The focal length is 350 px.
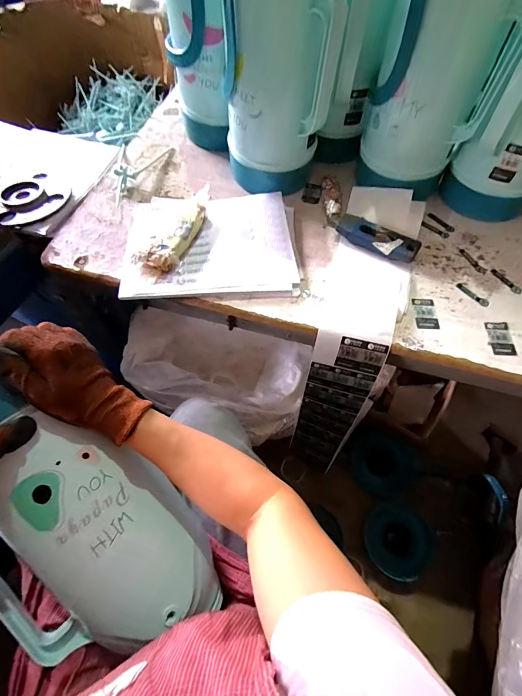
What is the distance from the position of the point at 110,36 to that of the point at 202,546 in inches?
51.91

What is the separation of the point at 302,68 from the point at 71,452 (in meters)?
0.573

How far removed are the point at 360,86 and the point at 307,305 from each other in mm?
389

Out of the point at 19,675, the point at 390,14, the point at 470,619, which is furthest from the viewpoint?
the point at 470,619

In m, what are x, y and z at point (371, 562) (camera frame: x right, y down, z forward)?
(0.262, 0.509, 0.796)

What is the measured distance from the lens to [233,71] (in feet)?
1.647

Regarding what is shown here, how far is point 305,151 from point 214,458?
1.757ft

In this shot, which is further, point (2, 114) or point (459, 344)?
point (2, 114)

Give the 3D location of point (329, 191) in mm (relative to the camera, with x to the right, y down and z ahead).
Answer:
(125, -280, 628)

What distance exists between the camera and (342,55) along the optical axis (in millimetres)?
515

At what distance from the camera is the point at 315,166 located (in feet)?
2.209

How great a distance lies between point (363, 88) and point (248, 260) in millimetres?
352

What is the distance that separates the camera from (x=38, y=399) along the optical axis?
306 millimetres

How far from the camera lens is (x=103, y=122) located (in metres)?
1.061

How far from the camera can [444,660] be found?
0.725 meters

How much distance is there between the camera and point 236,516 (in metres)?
0.321

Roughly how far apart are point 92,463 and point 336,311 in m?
0.363

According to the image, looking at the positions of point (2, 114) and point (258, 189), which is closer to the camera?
point (258, 189)

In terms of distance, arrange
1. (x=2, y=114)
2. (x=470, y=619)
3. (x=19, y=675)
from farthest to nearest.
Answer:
1. (x=2, y=114)
2. (x=470, y=619)
3. (x=19, y=675)

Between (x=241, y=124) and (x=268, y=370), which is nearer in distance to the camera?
(x=241, y=124)

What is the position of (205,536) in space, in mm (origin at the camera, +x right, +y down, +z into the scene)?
(-67, 229, 411)

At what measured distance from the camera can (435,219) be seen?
608 mm

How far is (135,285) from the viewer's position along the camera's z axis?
510mm
